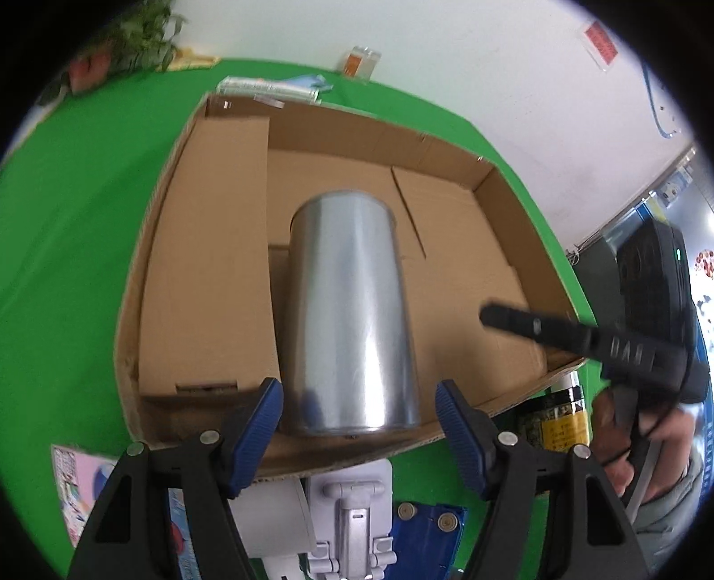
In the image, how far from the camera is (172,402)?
0.119 meters

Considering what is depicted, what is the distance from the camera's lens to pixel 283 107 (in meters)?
0.260

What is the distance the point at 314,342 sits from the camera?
135mm

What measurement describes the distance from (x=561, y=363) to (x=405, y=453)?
0.233 meters

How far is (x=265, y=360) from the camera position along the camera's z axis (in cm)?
13.3

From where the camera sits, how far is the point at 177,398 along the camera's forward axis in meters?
0.112

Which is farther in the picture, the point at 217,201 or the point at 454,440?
the point at 217,201

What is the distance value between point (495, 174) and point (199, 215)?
42.6 centimetres

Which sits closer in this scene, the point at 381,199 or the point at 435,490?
the point at 435,490

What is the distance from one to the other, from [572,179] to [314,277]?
1.498m

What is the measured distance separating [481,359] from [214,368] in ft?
0.804

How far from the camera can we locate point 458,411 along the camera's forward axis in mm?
84

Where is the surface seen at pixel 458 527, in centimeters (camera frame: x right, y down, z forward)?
(7.0, 16.2, 12.6)

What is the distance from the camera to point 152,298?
4.91 inches

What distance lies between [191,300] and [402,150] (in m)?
0.330

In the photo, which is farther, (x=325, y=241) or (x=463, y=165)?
(x=463, y=165)

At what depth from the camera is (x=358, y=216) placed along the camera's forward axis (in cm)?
16.9

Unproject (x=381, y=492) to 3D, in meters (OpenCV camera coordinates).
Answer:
(0.018, 0.148, 0.162)

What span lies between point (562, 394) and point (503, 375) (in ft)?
0.237

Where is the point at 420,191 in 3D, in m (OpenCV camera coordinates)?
(0.088, -0.139, 0.362)

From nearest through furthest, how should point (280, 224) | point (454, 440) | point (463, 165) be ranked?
point (454, 440) < point (280, 224) < point (463, 165)

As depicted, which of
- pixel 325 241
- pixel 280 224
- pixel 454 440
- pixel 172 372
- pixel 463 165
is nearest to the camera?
pixel 454 440

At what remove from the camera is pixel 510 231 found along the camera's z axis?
36.5cm
